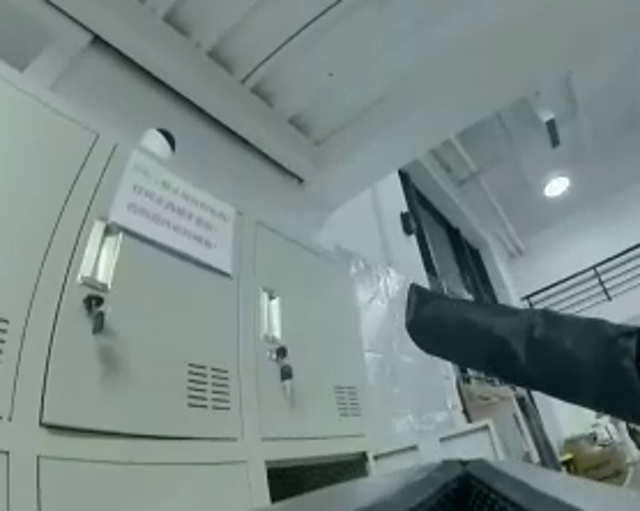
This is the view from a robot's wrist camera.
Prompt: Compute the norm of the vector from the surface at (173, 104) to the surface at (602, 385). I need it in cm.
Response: 158.5 cm.

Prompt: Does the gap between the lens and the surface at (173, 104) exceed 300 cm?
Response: No.

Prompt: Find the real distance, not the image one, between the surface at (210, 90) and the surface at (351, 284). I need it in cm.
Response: 103.2 cm.

